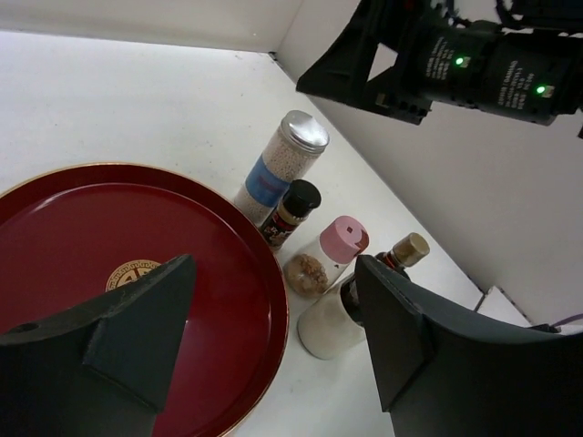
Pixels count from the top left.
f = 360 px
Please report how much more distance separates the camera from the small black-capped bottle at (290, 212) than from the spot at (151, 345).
My estimate is 30.6 centimeters.
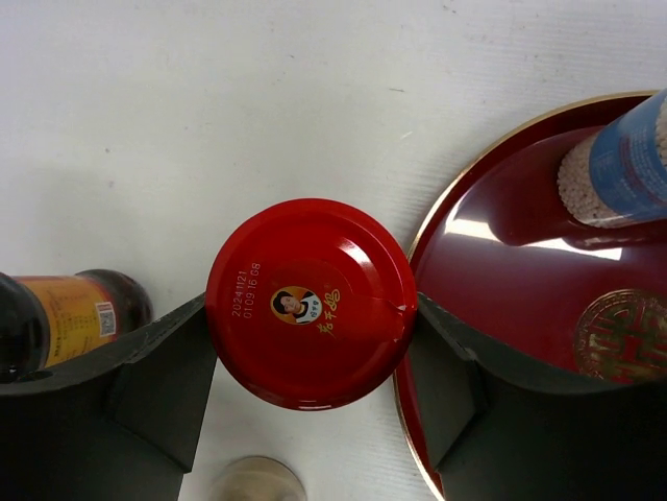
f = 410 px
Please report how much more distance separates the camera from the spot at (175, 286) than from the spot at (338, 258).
My estimate is 15.6 centimeters.
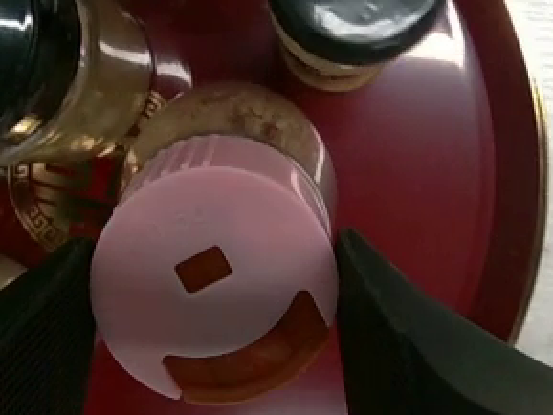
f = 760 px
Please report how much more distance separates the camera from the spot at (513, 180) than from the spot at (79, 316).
My estimate is 12.9 centimeters.
